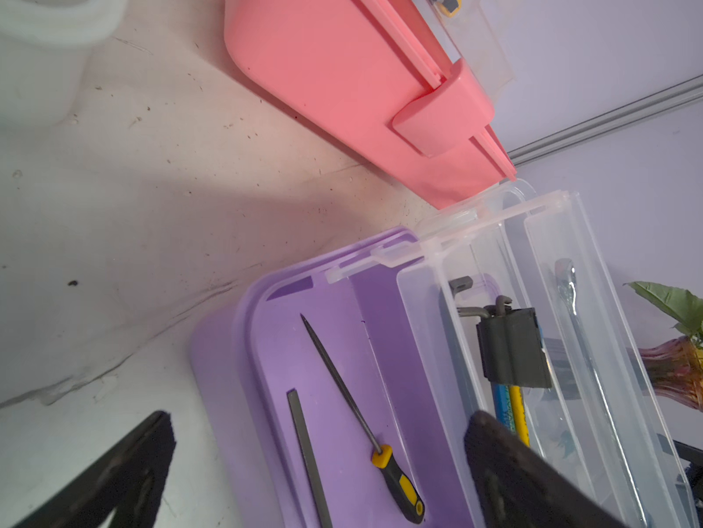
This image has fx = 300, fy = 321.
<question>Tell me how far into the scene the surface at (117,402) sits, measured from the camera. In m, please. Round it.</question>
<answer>0.12 metres</answer>
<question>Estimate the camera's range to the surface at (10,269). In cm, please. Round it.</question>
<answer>10 centimetres</answer>
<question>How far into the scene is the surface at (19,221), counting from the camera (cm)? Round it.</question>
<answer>11 centimetres</answer>
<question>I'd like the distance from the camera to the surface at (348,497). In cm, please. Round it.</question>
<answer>19 centimetres</answer>
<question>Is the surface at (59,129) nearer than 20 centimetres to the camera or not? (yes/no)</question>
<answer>yes</answer>
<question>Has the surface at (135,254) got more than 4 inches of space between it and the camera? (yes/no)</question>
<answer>yes</answer>
